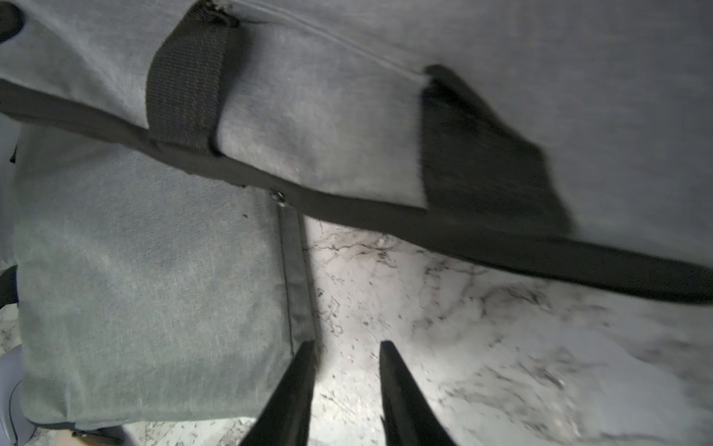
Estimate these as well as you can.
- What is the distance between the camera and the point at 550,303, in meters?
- 0.133 meters
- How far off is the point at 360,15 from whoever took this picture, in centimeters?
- 11.6 centimeters
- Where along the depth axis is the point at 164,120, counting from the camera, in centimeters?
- 11.4 centimeters
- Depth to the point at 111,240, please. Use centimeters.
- 20.9 centimeters
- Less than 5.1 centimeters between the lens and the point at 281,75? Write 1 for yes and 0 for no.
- 0
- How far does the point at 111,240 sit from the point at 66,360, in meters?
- 0.106 meters
